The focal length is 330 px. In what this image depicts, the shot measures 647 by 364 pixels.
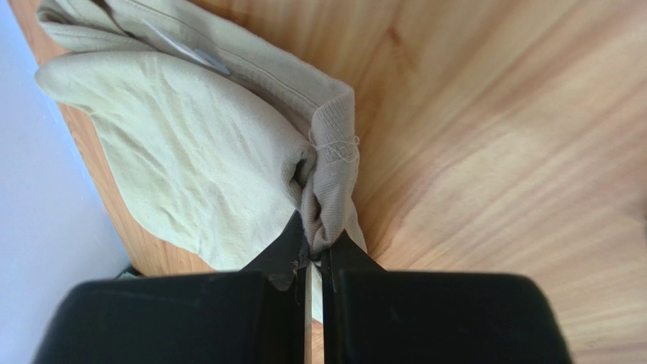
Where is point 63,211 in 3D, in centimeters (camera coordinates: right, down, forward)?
(-34.4, 4.0, 43.3)

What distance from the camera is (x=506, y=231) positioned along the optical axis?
0.484 ft

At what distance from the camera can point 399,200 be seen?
0.555 feet

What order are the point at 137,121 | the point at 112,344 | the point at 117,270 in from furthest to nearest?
1. the point at 117,270
2. the point at 137,121
3. the point at 112,344

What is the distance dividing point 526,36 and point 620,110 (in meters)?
0.04

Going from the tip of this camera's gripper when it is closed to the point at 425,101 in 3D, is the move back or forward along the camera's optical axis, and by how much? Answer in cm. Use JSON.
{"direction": "back", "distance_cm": 2.1}

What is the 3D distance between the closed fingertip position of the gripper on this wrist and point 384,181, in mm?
41

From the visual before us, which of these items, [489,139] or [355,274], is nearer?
[355,274]

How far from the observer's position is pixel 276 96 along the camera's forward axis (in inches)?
6.09

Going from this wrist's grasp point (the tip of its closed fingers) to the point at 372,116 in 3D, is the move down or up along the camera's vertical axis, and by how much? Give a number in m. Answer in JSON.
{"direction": "up", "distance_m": 0.046}

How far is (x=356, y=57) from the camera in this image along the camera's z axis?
5.16 inches

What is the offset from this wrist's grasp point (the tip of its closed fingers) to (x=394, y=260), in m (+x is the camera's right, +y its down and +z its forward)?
(0.048, 0.033, 0.055)

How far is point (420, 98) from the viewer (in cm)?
12.8

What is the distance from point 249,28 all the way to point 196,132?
0.243 feet

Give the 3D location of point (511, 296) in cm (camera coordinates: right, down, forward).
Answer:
(1.9, 1.2, 3.3)

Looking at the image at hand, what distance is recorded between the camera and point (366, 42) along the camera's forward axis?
12.5cm

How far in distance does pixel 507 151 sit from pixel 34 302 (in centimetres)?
65.5

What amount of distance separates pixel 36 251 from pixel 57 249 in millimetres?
32

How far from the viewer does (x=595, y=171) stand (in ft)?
0.37

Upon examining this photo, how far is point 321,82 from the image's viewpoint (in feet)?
0.46

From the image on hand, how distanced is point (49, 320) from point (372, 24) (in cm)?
70.3

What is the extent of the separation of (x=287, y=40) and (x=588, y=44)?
106 millimetres

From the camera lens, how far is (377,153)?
157mm

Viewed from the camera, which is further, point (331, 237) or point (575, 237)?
point (575, 237)

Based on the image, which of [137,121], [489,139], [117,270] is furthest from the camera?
[117,270]

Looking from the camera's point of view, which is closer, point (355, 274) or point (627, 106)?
point (355, 274)

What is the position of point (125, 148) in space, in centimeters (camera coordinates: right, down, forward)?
(-14.8, -2.5, 24.7)
